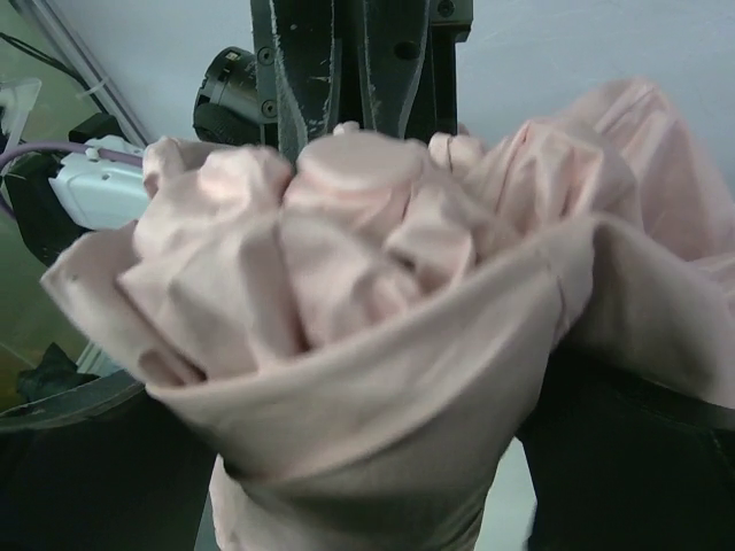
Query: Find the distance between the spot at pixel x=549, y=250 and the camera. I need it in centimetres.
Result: 7.0 centimetres
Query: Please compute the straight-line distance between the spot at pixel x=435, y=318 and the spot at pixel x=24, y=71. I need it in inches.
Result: 28.7 inches
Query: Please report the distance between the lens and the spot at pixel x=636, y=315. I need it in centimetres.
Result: 8.0 centimetres
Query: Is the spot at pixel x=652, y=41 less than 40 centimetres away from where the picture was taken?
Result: no
